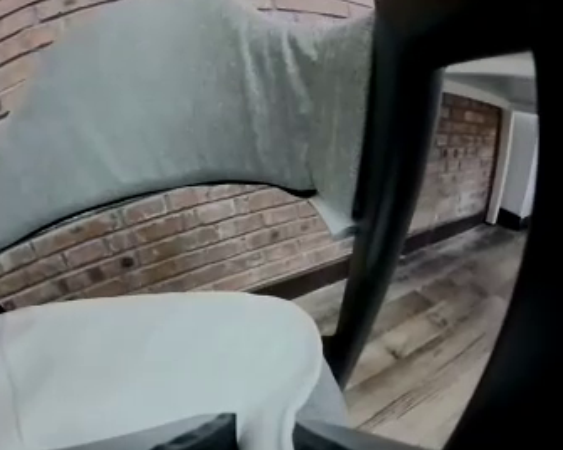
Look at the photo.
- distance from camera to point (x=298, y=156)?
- 7.7 inches
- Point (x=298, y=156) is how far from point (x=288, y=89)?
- 1.9 inches
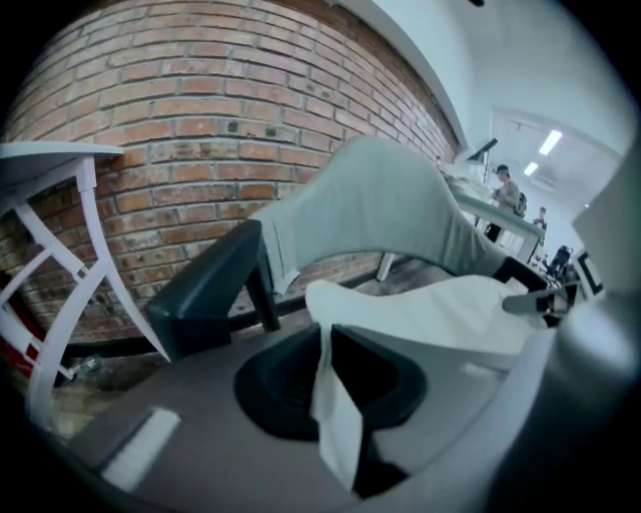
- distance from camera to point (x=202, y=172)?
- 12.3 inches
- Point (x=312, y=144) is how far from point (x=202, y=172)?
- 13.8 inches
